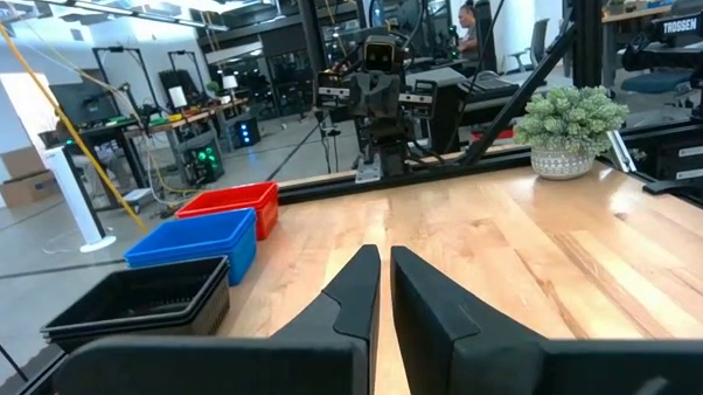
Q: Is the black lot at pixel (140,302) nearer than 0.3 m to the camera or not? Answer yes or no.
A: no
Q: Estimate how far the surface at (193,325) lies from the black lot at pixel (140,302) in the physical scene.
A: 0.154 m
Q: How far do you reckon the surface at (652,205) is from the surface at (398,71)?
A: 0.389 m
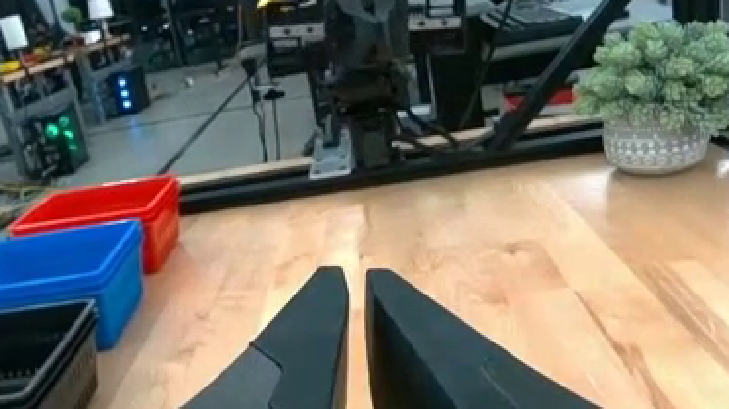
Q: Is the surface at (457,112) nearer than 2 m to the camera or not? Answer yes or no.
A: yes
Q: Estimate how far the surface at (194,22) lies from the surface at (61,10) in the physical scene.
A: 1.095 m
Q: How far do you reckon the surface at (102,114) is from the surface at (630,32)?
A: 4.926 m
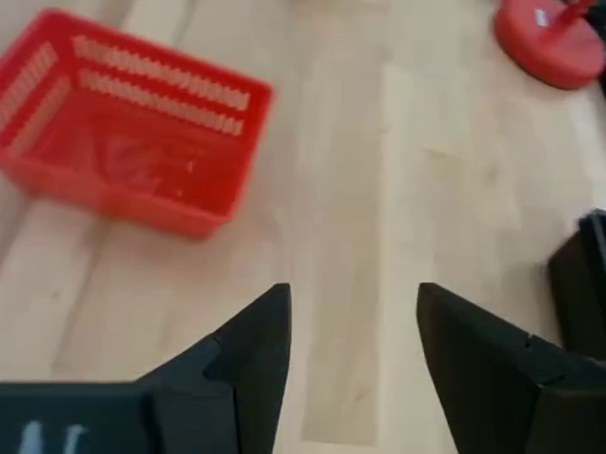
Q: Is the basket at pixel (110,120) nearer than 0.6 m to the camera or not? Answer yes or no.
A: yes
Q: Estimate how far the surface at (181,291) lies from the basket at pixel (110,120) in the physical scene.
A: 0.140 m
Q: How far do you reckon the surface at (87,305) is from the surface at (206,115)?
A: 0.152 m
